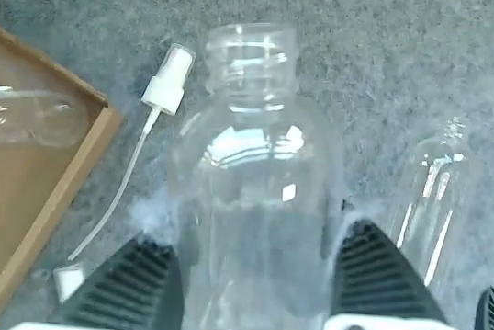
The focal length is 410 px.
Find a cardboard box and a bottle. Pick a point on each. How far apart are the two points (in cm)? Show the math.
Cardboard box: at (0, 199), depth ~ 26.7 cm
Bottle: at (437, 187), depth ~ 28.0 cm
Difference across the image ~ 28.7 cm
Depth difference = 28.0 - 26.7 = 1.3 cm
Distance = sqrt(difference across the image**2 + depth difference**2) = sqrt(28.7**2 + 1.3**2) = 28.7 cm
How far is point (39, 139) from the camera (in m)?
0.27
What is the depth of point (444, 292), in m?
0.28
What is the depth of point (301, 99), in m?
0.27
